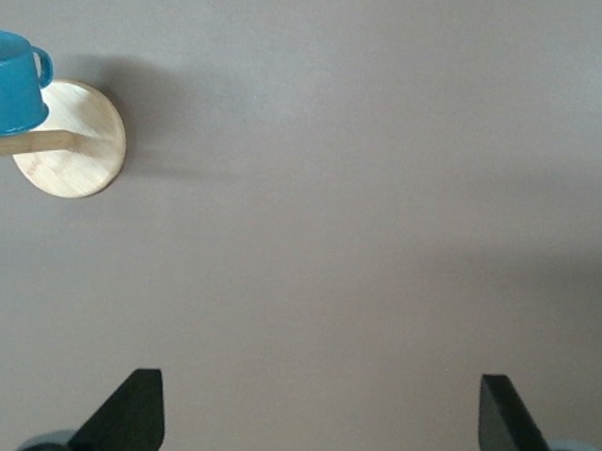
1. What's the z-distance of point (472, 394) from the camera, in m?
0.622
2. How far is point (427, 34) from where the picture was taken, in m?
0.548
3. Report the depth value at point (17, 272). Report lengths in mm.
673
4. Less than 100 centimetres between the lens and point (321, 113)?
yep
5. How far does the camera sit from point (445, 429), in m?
0.636
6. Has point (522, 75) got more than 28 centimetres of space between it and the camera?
yep
